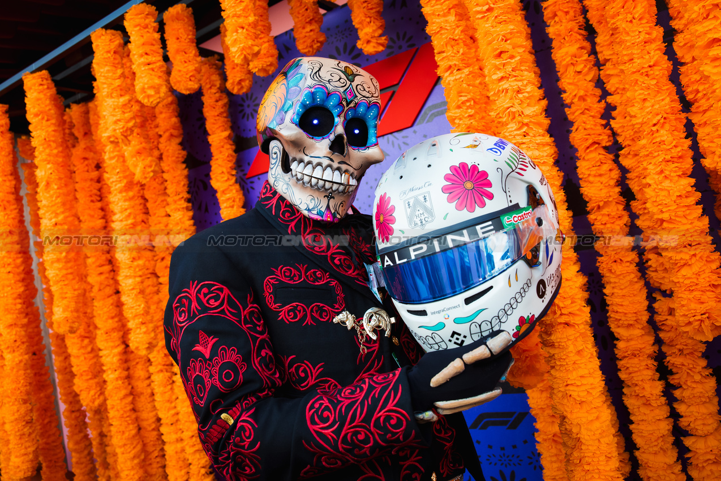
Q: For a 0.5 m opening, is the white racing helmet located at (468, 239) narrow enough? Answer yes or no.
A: yes
